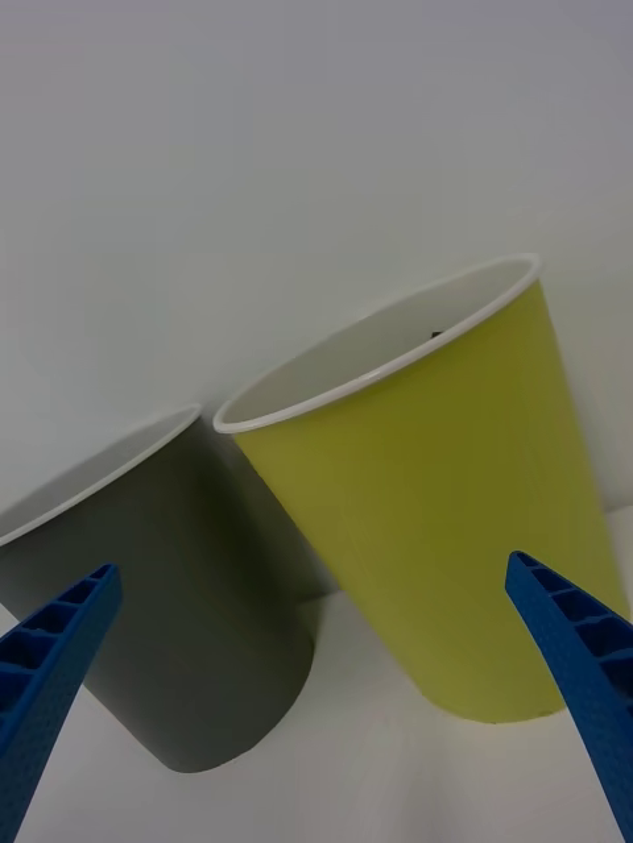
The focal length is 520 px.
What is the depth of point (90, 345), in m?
0.446
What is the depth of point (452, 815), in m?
0.264
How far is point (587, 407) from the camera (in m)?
0.399
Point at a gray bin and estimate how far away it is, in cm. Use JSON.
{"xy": [157, 607], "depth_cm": 34.7}
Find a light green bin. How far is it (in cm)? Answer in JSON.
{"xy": [434, 489], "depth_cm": 24.1}
